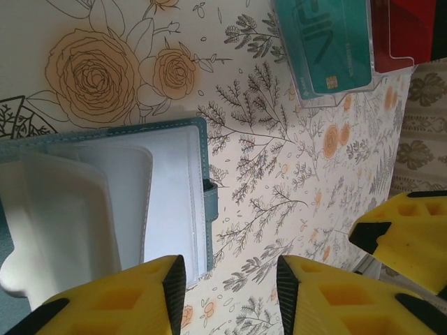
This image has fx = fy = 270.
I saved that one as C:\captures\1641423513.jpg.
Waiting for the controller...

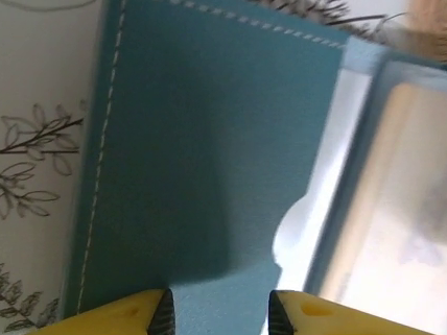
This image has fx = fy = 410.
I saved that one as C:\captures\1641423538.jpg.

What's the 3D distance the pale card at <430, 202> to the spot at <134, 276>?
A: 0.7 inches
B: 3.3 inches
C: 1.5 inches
B
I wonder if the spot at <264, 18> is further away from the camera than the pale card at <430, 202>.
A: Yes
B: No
B
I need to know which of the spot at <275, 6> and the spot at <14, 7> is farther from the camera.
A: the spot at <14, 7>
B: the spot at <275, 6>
B
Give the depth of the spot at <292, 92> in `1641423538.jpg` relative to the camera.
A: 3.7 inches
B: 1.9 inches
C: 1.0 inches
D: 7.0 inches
A
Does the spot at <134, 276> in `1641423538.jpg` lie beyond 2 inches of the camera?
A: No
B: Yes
B
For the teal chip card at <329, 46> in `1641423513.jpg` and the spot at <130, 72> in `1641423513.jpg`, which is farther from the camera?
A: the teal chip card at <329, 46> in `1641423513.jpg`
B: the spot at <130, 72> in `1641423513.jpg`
A
